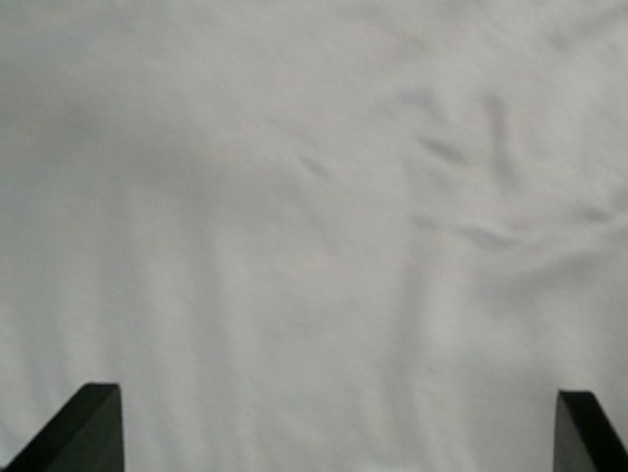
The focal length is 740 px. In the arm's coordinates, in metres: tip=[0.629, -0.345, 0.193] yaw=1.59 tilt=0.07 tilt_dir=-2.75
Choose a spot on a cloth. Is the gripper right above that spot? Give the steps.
Cloth: at (311, 145)
Going straight down, the gripper lands at: (376, 262)
Gap right in the image: about -0.031 m
Gap up in the image: about 0.058 m
Image right, in the arm's axes = (cos(yaw), sin(yaw)) = (cos(1.59), sin(1.59)) = (-0.019, 1.000)
Image up, in the arm's axes = (-sin(yaw), cos(yaw)) = (-1.000, -0.019)
Move = gap right * image right + gap up * image up = -0.031 * (-0.019, 1.000) + 0.058 * (-1.000, -0.019) = (-0.057, -0.032) m
New position = tip + move = (0.629, -0.345) + (-0.057, -0.032) = (0.572, -0.377) m
Length of the move = sqrt((-0.057)^2 + (-0.032)^2) = 0.065 m
Lined up (within 0.02 m)? 0.065 >= 0.02, so no
